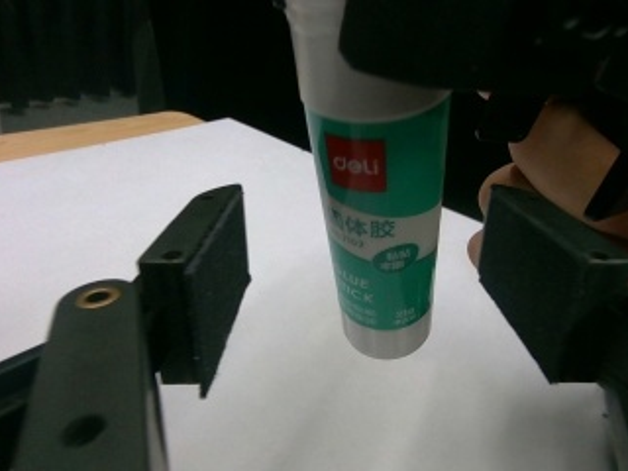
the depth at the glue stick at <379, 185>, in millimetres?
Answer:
Approximately 74 millimetres.
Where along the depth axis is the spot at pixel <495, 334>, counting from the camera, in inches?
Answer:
Approximately 11.8 inches.
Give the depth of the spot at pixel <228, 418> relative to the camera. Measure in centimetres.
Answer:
Approximately 20.5 centimetres.
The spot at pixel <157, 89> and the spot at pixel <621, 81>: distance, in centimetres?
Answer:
Approximately 151.1 centimetres.
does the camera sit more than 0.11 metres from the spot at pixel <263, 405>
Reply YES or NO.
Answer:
YES.
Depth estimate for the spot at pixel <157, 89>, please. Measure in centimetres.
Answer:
Approximately 138.9 centimetres.
